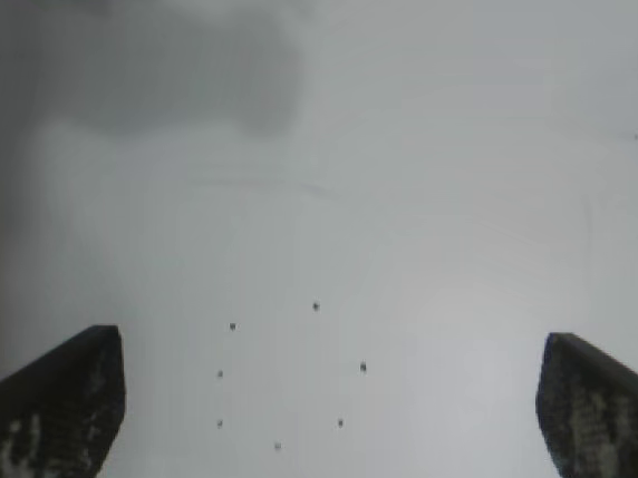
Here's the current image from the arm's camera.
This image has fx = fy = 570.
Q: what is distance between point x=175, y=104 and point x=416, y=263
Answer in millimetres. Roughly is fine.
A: Measured in 3D, the distance from point x=175, y=104 to point x=416, y=263 is 166 millimeters.
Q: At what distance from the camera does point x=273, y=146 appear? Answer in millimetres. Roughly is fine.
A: Point x=273, y=146 appears at a camera distance of 326 millimeters.
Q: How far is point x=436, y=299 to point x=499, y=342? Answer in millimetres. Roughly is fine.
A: Between point x=436, y=299 and point x=499, y=342, the distance is 45 millimeters.
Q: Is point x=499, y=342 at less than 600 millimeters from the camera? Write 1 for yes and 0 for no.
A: 1
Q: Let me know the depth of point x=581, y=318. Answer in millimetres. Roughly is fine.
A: The depth of point x=581, y=318 is 337 millimeters.
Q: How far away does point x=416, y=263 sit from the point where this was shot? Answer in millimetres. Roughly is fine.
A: Point x=416, y=263 lies at roughly 334 millimeters from the camera.
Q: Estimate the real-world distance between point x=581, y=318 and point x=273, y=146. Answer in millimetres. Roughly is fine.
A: Taking depth into account, point x=581, y=318 and point x=273, y=146 are 206 millimeters apart.
